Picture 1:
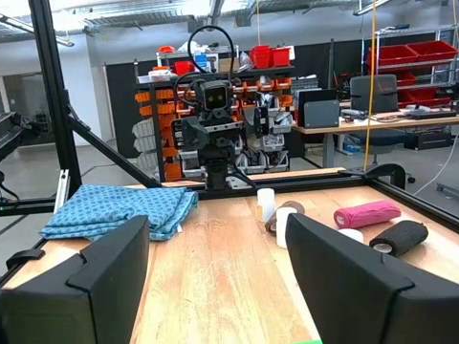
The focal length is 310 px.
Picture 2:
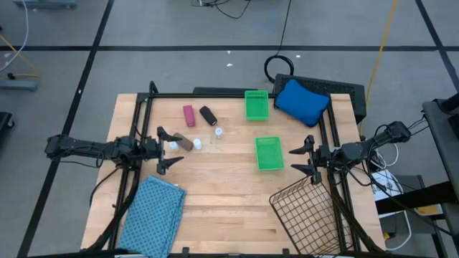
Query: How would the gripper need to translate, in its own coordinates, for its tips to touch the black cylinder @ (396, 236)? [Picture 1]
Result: right by 11.3 inches, down by 7.1 inches and forward by 11.1 inches
